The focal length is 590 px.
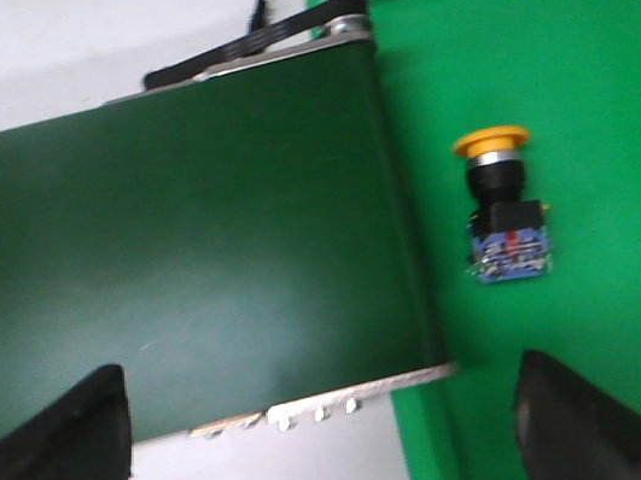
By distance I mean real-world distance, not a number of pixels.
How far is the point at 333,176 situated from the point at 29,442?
198mm

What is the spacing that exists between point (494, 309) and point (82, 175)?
0.216 metres

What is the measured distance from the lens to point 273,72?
0.280 metres

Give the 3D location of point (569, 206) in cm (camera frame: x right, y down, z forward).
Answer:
(13.5, -1.8, 32.6)

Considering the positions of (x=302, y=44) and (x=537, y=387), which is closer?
(x=537, y=387)

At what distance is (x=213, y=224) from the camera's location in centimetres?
26.5

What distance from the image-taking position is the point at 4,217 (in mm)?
271

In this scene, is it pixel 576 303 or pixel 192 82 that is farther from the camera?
pixel 576 303

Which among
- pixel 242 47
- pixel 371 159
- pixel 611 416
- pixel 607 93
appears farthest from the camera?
pixel 607 93

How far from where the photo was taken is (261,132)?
0.274 m

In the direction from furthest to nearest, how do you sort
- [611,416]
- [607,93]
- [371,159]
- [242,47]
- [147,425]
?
[607,93] > [242,47] > [371,159] > [147,425] > [611,416]

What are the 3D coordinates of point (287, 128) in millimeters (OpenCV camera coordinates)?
(-15, -51, 273)

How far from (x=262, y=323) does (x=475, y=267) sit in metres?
0.119

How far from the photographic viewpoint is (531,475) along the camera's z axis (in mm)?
110

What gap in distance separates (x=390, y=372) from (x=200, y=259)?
9.5 cm

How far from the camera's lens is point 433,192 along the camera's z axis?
33.3cm

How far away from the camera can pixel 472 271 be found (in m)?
0.317

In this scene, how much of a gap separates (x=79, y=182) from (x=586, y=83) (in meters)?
0.277

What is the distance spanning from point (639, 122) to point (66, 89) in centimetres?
33.1

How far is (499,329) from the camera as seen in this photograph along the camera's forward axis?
312mm

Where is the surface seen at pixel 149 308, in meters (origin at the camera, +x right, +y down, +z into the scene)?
(-0.074, 0.030, 0.258)

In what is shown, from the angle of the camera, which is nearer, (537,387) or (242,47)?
(537,387)

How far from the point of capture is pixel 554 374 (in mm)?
102
